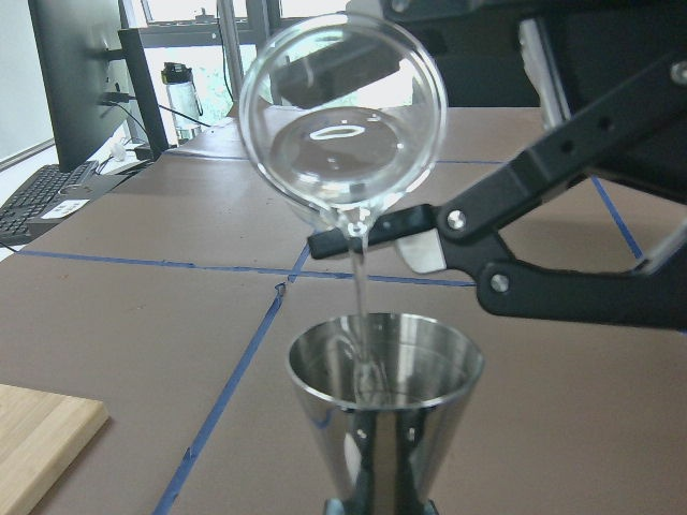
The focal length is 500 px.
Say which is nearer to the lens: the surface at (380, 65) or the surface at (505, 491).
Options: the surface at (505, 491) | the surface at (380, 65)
the surface at (380, 65)
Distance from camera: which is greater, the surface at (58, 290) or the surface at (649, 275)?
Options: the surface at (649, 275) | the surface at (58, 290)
the surface at (58, 290)
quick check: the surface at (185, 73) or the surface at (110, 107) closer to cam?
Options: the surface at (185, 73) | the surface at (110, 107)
the surface at (110, 107)
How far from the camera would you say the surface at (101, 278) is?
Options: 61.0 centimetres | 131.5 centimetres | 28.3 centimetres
61.0 centimetres
